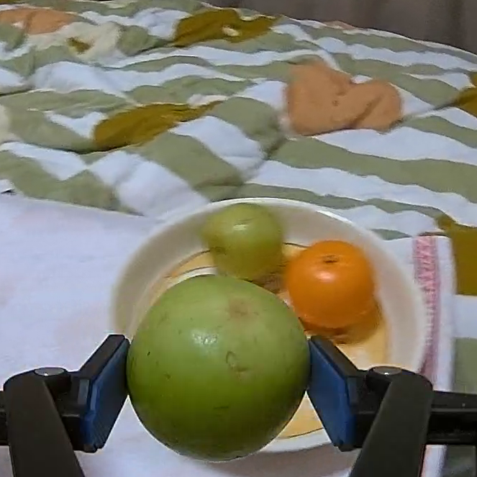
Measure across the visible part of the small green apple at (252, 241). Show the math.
True size ~ 5.3 cm
Edges: (203, 241), (283, 241)
Apparent size = 283 - 203 = 80 px
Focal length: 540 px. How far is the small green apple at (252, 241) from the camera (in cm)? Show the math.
Depth = focal length * true size / apparent size = 540 * 5.3 / 80 = 35.8 cm
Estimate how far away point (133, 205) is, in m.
0.705
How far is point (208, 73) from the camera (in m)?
1.016
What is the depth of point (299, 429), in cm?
28.3
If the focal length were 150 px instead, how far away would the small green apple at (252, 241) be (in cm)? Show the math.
Depth = focal length * true size / apparent size = 150 * 5.3 / 80 = 9.9 cm
